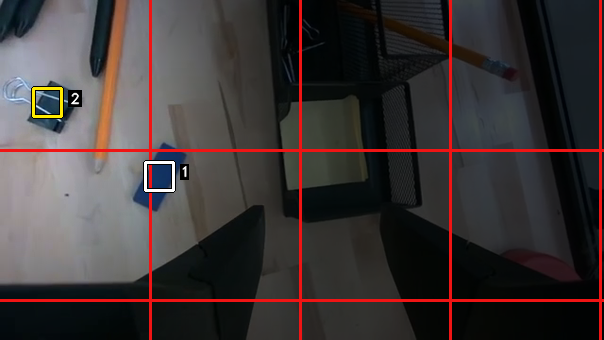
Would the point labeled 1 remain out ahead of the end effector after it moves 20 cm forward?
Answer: nope
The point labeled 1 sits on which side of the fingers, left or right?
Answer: left
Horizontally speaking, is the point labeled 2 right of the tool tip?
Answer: nope
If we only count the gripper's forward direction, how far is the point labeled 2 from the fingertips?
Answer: 12.4 cm
